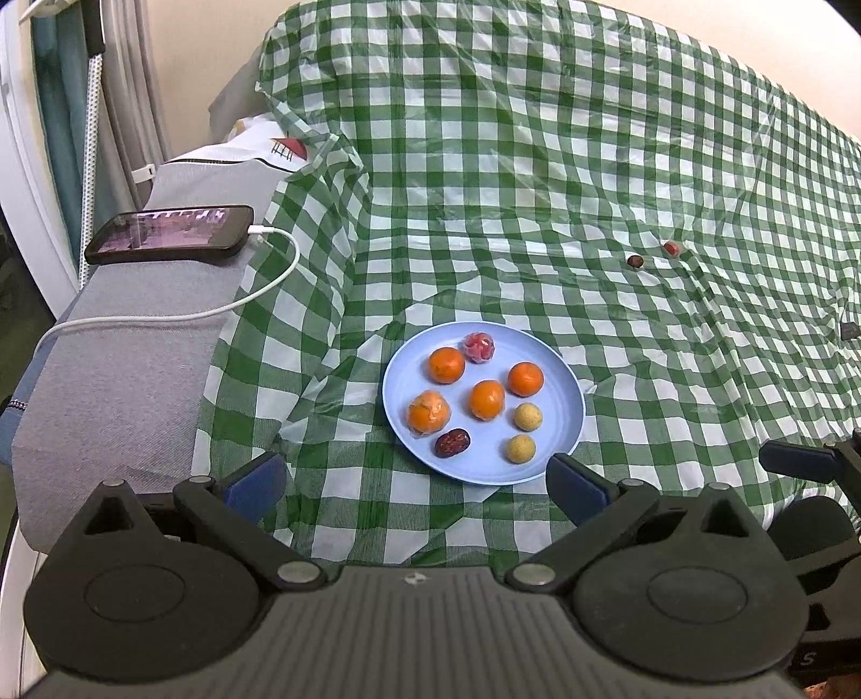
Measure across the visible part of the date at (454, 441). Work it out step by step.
Real size: about 3.3 cm
Endpoints: (434, 450), (469, 435)
Size in pixels = sqrt((469 - 434)^2 + (450 - 435)^2) = 38 px
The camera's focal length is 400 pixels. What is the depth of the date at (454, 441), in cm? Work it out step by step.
Distance = focal length * real size / size in pixels = 400 * 3.3 / 38 = 34.7 cm
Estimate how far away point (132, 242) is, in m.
0.280
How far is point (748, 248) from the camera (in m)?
0.611
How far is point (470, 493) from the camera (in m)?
0.329
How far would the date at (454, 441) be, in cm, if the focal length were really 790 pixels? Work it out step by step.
Distance = focal length * real size / size in pixels = 790 * 3.3 / 38 = 68.6 cm
